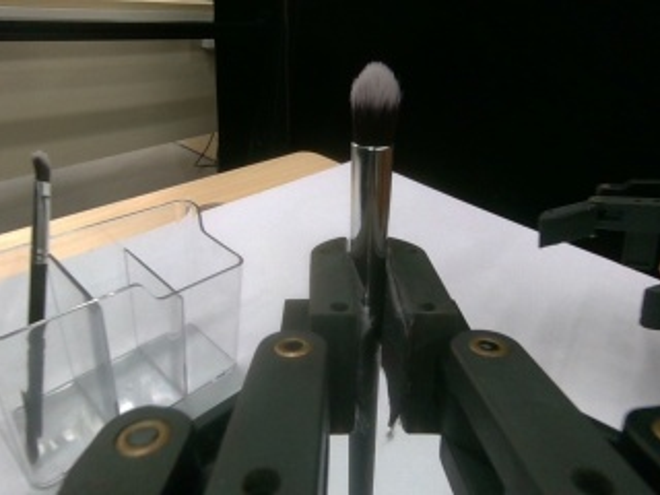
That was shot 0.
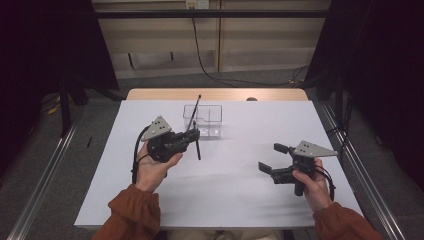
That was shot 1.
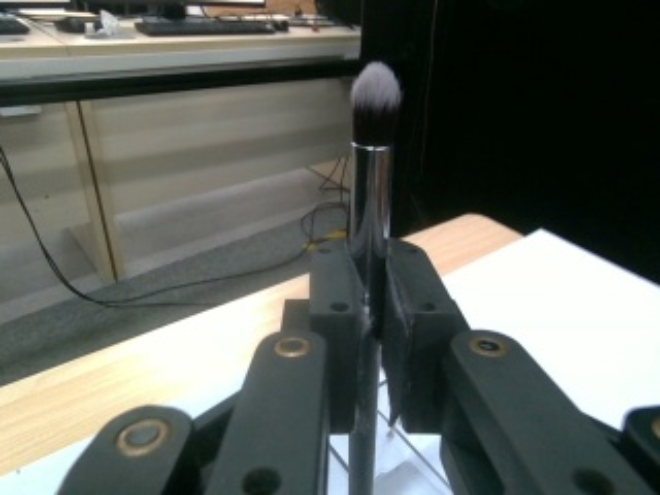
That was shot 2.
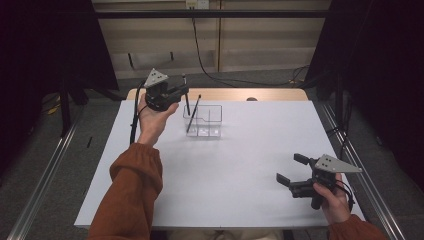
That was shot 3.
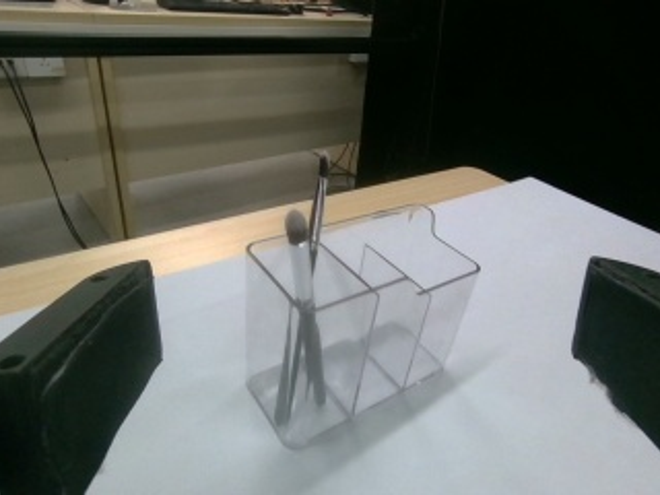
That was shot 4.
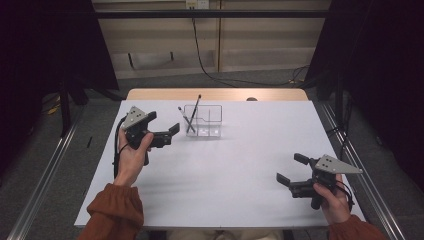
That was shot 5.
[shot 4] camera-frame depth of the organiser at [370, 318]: 22 cm.
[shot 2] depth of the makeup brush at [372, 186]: 9 cm.
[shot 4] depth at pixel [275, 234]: 48 cm.
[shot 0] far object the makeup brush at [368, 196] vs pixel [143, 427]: The makeup brush at [368, 196].
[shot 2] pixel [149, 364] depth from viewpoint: 38 cm.
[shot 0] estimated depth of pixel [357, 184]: 9 cm.
